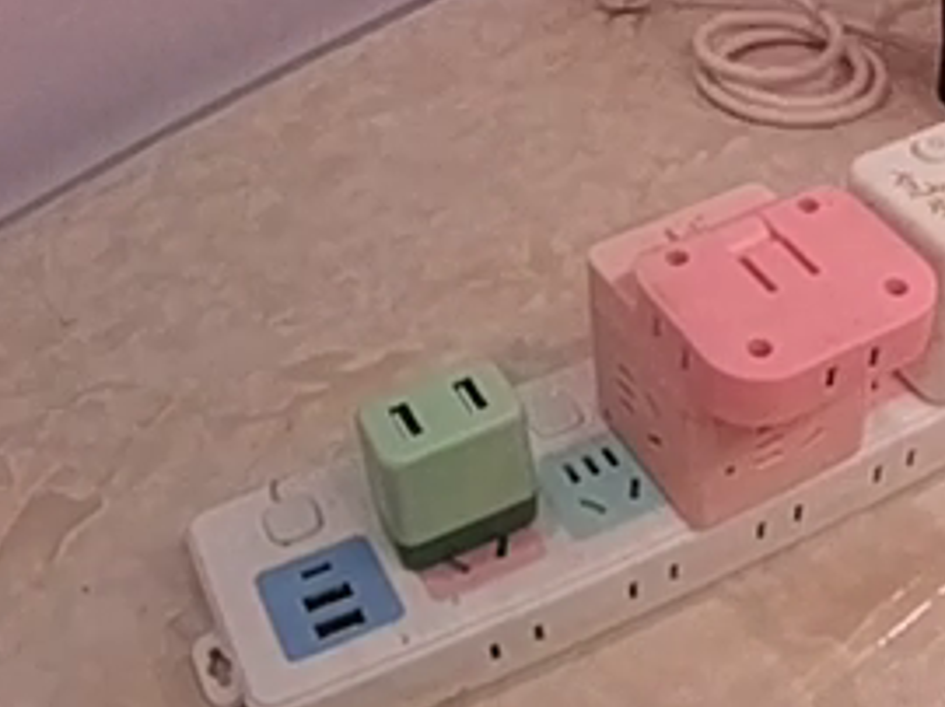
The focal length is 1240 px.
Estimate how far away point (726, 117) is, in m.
0.518
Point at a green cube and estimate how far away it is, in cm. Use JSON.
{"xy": [446, 446], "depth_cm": 30.7}
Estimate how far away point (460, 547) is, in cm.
33.2
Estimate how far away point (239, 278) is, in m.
0.498
